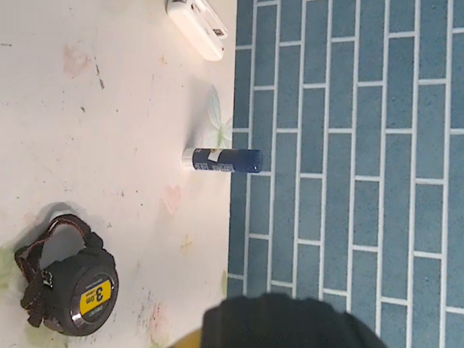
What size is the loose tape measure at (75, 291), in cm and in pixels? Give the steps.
True size ≈ 8.4 cm
Edges: (31, 242), (104, 323)
Size in the image = sqrt((104 - 31)^2 + (323 - 242)^2) = 109 px
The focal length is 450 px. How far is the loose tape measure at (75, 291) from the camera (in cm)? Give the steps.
Distance from the camera = focal length * true size / size in the image = 450 * 8.4 / 109 = 34.7 cm
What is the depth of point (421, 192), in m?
0.606
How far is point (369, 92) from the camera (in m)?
0.634
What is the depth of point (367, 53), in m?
0.635
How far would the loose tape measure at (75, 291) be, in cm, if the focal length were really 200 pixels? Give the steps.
Distance from the camera = focal length * true size / size in the image = 200 * 8.4 / 109 = 15.4 cm
